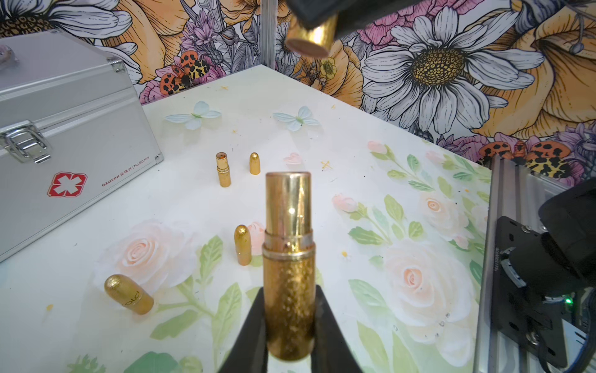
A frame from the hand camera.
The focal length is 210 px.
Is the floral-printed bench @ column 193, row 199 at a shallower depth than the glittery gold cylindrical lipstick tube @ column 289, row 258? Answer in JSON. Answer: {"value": false}
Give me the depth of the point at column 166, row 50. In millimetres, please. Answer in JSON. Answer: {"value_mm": 517}
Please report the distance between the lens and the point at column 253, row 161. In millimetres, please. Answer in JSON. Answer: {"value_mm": 372}
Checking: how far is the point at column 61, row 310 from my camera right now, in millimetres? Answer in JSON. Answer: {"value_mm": 229}
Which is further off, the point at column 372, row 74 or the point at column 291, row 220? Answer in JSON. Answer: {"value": "point at column 372, row 74"}
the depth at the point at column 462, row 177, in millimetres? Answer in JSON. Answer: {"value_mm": 443}
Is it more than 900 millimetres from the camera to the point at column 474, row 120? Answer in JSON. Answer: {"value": false}
